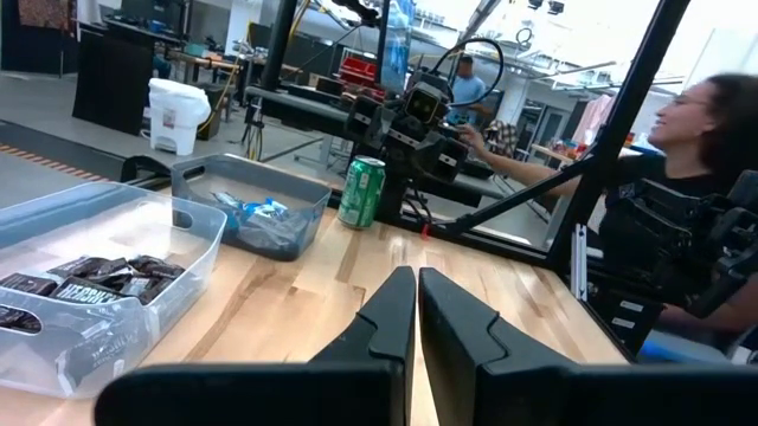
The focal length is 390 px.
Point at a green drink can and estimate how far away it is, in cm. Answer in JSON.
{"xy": [360, 193], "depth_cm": 65.9}
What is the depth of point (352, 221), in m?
0.68
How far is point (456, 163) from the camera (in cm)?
57.8
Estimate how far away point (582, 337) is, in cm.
53.1
